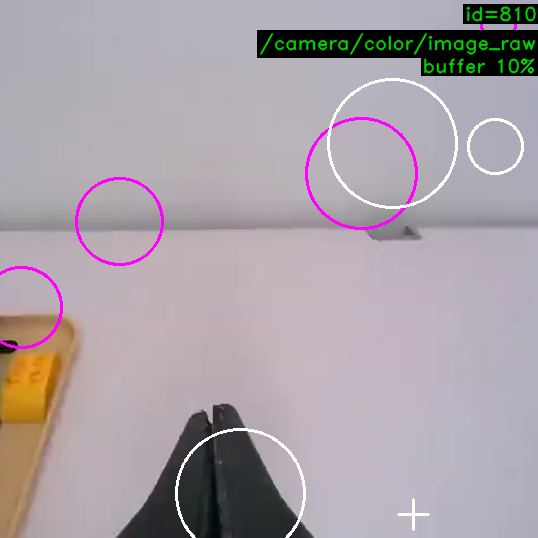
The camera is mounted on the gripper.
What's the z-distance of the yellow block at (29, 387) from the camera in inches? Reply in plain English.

The estimated depth of the yellow block at (29, 387) from the camera is 12.4 inches.

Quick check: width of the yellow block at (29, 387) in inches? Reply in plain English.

The width across the yellow block at (29, 387) works out to 1.4 inches.

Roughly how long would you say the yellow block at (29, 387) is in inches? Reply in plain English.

At its longest, the yellow block at (29, 387) measures roughly 2.1 inches.

